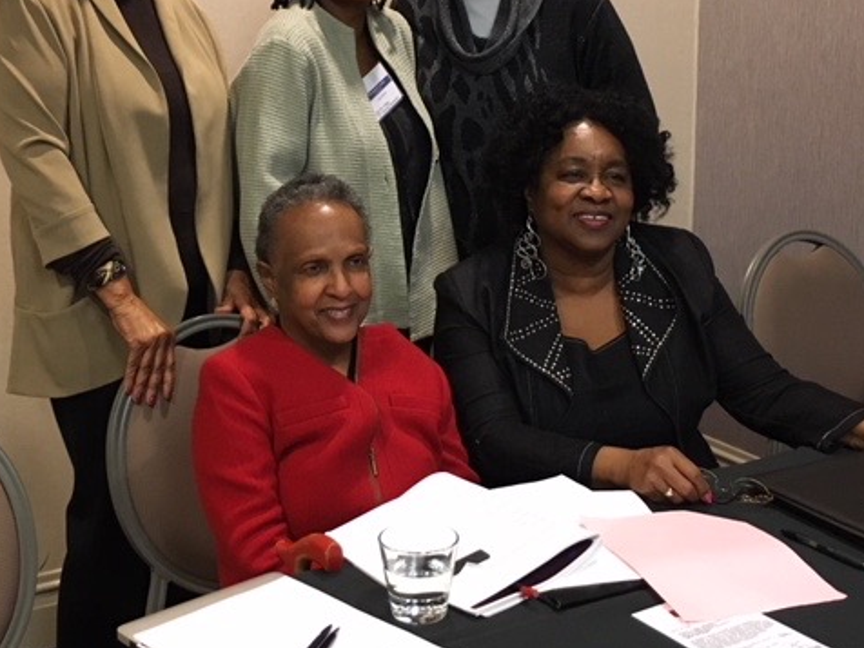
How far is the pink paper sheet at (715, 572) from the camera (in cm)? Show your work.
Opposite edges: (588, 525), (844, 598)
Real size ≈ 31.9 cm
Size in the image = √((844 − 588)² + (598 − 525)²) = 266 px
Focal length ≈ 1170 px
Distance = focal length × real size / size in the image = 1170 × 31.9 / 266 = 140.3 cm
